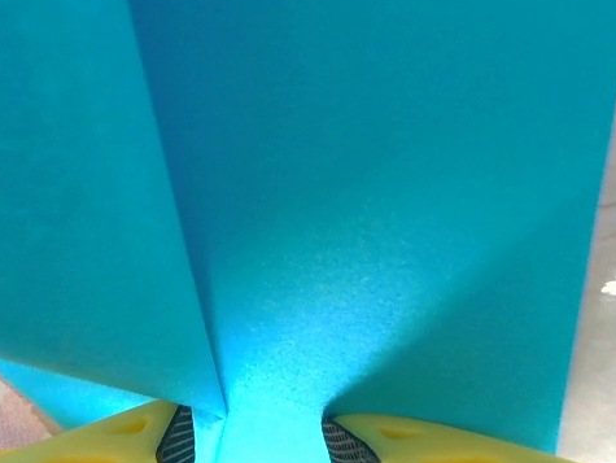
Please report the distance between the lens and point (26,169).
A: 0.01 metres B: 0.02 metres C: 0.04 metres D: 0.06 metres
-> D
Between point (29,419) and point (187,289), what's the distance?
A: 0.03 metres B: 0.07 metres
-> B
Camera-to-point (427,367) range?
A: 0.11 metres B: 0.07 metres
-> B
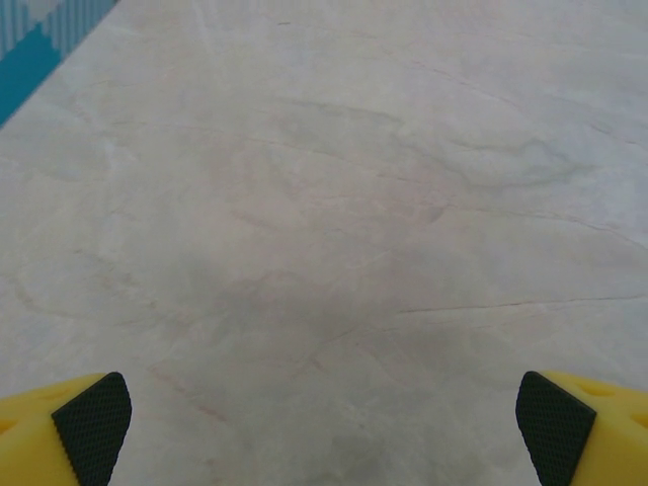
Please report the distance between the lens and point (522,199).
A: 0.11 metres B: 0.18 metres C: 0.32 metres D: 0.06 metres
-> B
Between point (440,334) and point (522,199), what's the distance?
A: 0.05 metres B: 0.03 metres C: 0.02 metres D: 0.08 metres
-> D
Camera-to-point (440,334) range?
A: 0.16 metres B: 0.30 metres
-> A
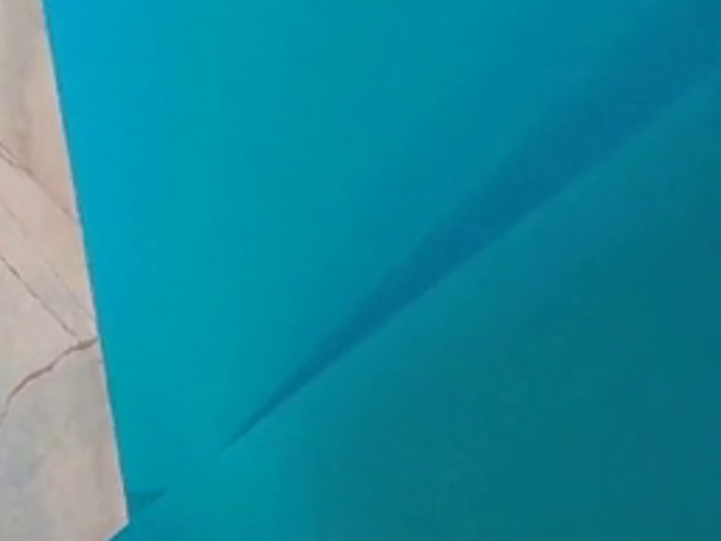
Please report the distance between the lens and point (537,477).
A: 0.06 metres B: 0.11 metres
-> A
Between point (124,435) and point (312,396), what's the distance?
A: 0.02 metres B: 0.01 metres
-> A
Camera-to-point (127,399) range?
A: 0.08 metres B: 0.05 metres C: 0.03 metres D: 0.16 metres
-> A
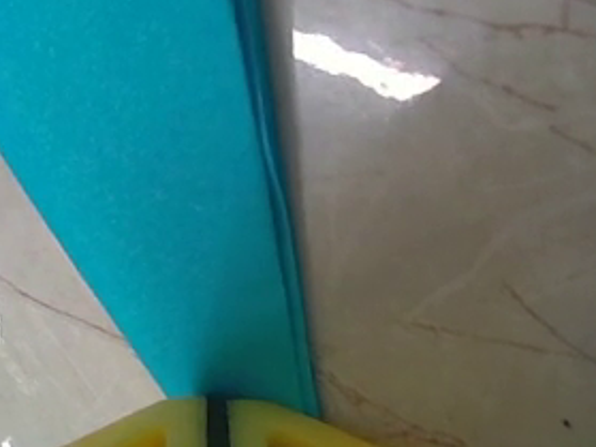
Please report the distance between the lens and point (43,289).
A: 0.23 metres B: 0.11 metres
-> B
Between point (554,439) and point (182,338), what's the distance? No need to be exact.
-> 0.04 metres
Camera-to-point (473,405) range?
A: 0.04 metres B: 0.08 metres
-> B
